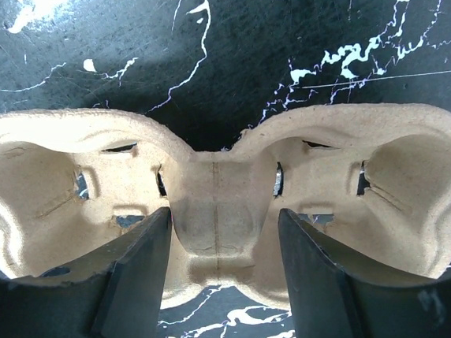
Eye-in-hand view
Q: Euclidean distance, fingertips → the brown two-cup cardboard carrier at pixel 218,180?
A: 33 millimetres
